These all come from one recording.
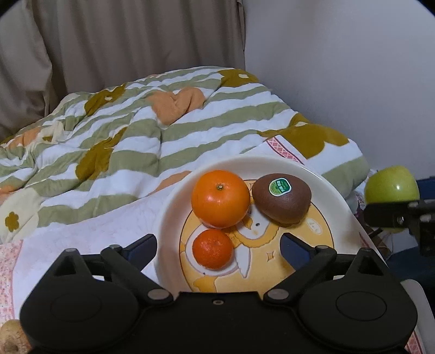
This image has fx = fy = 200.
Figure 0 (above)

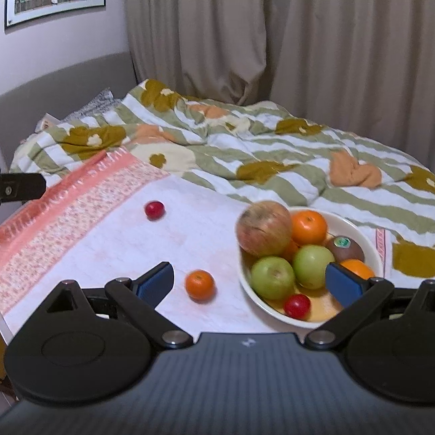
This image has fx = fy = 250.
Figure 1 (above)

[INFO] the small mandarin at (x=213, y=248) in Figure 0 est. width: 1.4 inches
